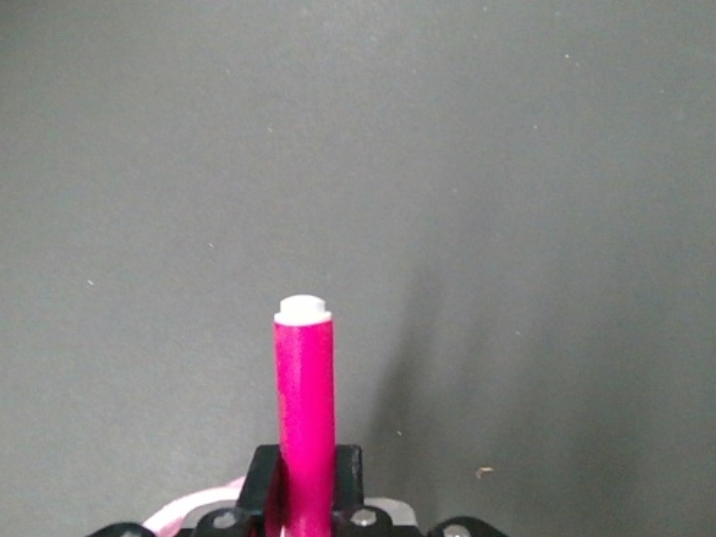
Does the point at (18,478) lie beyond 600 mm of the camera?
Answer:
no
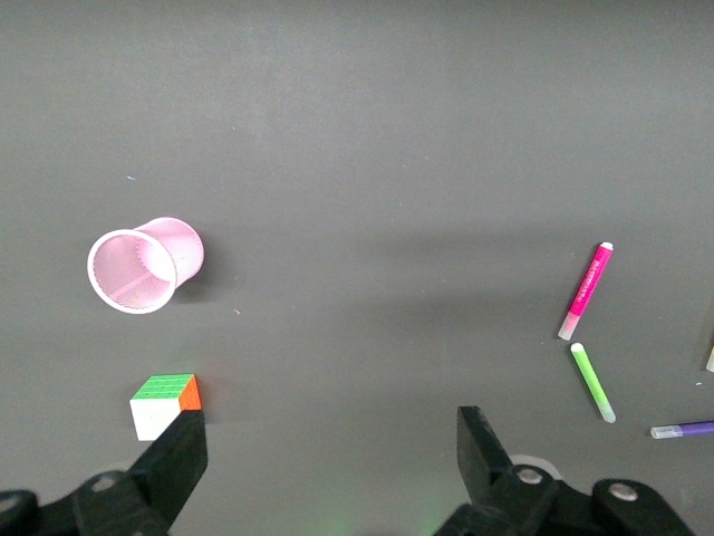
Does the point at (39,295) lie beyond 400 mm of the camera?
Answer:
yes
